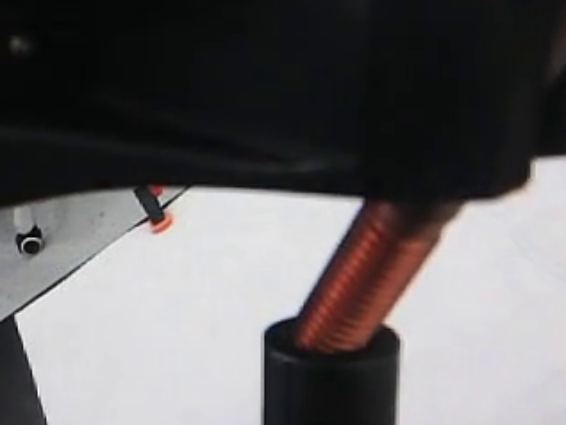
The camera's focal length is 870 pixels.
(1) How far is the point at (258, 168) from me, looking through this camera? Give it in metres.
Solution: 0.080 metres
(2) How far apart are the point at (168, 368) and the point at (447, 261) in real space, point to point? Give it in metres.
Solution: 0.197 metres
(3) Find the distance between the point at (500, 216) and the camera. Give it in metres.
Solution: 0.526 metres
